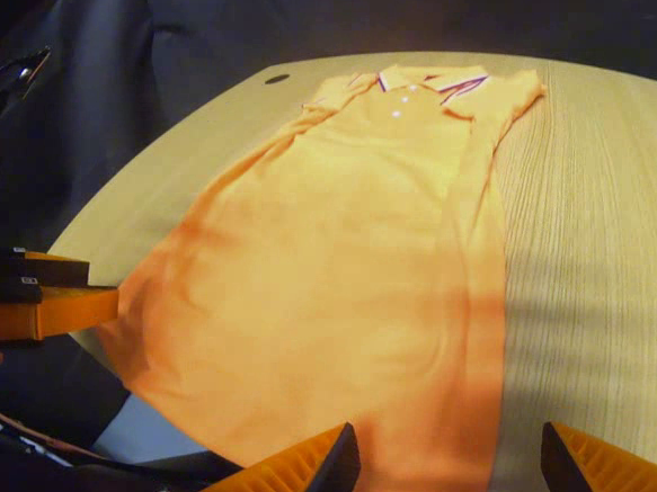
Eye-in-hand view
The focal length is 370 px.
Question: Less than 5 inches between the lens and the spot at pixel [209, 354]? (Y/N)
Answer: N

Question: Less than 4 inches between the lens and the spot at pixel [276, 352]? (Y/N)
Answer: N

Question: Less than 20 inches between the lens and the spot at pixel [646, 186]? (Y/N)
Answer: Y

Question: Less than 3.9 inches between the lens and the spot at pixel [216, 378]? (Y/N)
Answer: N

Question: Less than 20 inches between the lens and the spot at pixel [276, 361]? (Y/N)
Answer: Y

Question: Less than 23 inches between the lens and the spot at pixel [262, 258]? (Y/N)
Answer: Y

